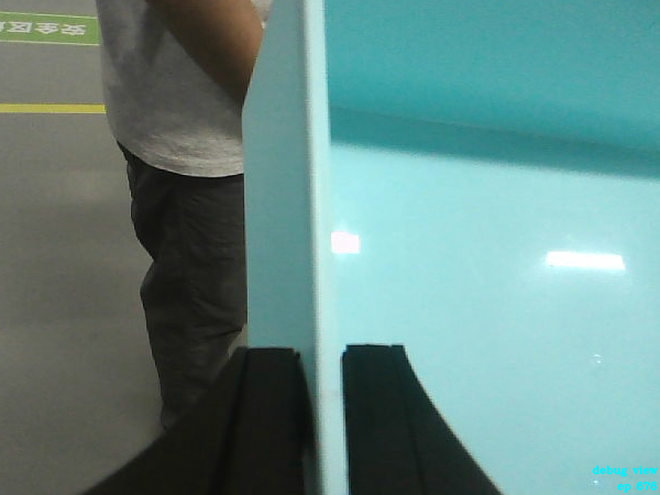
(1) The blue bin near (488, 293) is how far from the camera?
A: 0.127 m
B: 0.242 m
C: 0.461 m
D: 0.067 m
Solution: B
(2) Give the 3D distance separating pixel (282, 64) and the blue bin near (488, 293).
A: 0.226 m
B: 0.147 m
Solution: B
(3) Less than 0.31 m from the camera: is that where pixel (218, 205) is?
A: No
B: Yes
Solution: A
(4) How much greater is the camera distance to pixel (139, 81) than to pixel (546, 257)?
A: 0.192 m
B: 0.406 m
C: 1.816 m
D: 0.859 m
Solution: B
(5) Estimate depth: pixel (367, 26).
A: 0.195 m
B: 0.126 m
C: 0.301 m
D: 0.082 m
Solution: A
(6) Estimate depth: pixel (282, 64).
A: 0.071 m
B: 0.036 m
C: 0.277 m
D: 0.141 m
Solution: D
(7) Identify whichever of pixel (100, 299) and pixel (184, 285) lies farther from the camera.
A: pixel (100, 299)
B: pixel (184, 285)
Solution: A
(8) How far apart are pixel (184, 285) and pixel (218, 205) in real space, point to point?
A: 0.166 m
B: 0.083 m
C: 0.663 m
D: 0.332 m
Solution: A
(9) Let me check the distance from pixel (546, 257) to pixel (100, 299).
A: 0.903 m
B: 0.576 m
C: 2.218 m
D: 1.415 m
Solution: D
